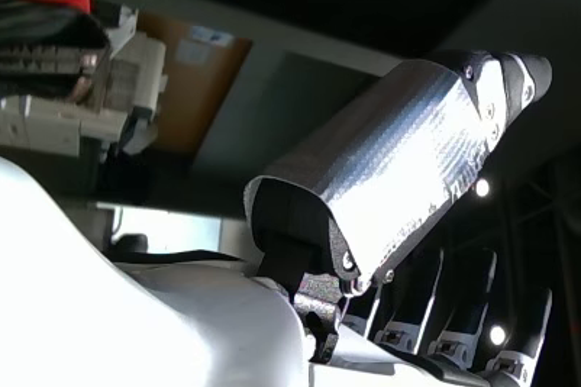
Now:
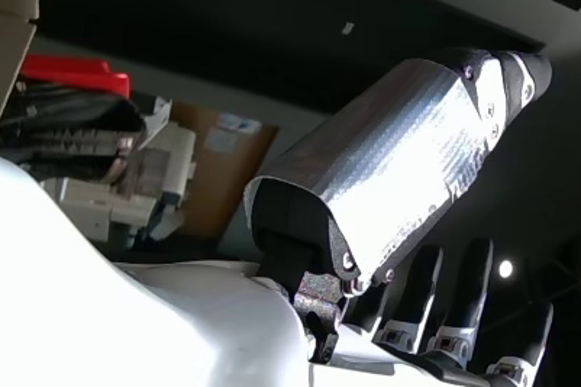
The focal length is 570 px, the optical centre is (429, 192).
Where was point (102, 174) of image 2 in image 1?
[66, 93]
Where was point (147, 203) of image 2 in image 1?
[117, 118]
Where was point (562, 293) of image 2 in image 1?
[537, 213]
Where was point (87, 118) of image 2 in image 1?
[46, 33]
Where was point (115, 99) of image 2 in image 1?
[74, 13]
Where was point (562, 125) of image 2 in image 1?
[544, 45]
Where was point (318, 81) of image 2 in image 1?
out of view
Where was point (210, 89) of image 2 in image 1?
out of view
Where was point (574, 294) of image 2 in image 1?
[548, 214]
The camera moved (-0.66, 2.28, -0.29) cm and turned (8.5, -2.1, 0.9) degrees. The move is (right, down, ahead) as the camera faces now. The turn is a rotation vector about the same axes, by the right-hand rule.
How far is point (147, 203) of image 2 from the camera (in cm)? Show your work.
Same point in image 1: (117, 118)
Lens distortion: small
With the camera's turn undone = (117, 118) rotated by (-8.5, 2.1, -0.9) degrees = (145, 208)
Disparity in y = 208 - 203 = 5 px, too small to triangulate
Depth by eye ≈ 368.4 cm
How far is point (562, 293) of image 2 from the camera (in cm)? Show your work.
Same point in image 1: (537, 213)
Lens distortion: small
With the camera's turn undone = (537, 213) rotated by (-8.5, 2.1, -0.9) degrees = (562, 297)
Disparity in y = 297 - 293 = 4 px, too small to triangulate
Depth by eye ≈ 462.3 cm
